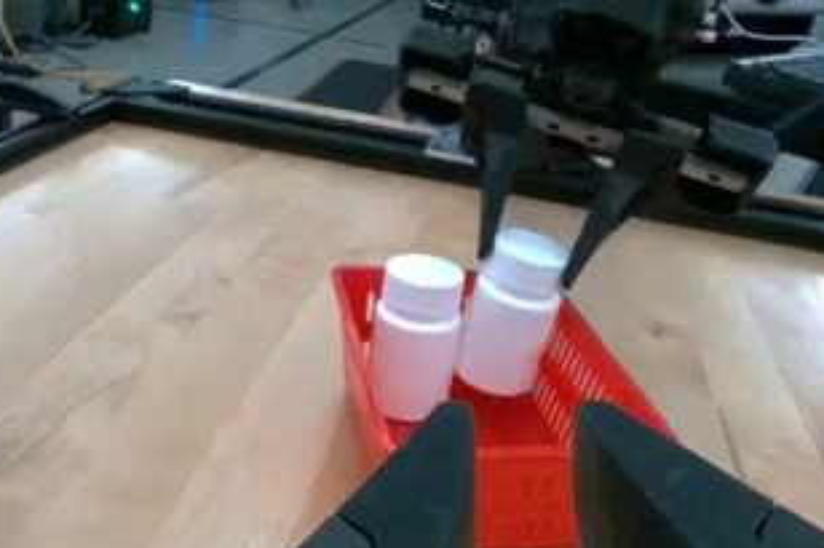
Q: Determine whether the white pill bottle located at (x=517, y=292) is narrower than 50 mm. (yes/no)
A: Yes.
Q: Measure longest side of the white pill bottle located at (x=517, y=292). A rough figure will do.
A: 76 mm.
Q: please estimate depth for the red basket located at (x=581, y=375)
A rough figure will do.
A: 380 mm.
